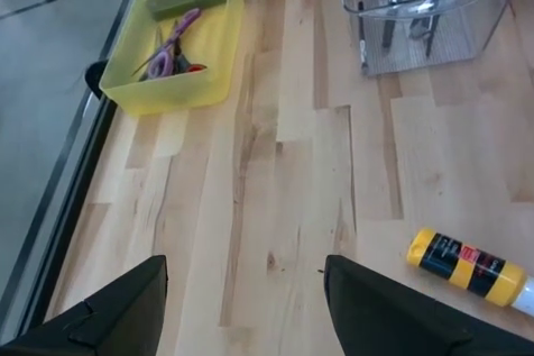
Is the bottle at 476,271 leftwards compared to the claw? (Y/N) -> N.
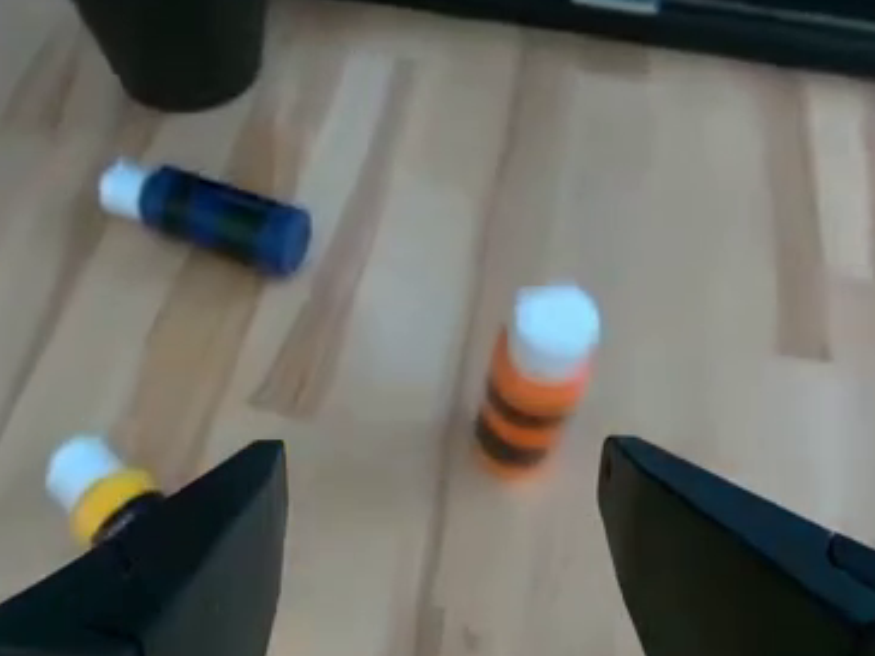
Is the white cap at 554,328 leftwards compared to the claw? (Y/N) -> N.
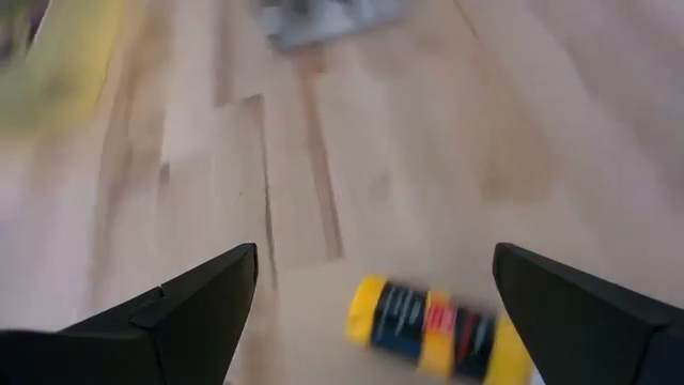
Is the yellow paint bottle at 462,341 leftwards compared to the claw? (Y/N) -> N.
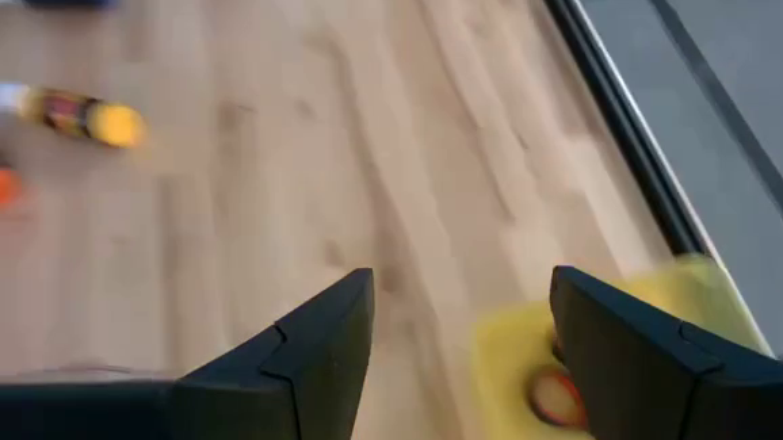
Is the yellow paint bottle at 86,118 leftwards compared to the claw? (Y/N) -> Y.
